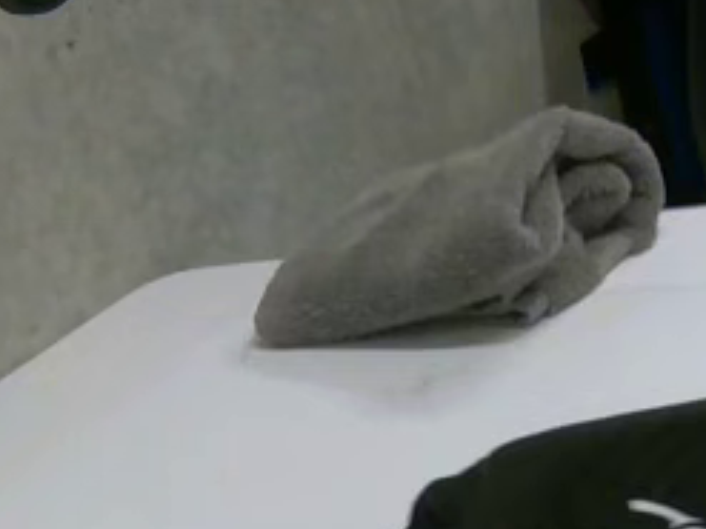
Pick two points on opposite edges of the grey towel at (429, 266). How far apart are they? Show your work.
Real span ≈ 25.0 cm
Opposite edges: (262, 342), (655, 164)
Span in pixels = sqrt((655 - 262)^2 + (342 - 164)^2) = 431 px
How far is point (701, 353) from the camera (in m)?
0.52
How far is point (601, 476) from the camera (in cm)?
21.2
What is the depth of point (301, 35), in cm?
117.4
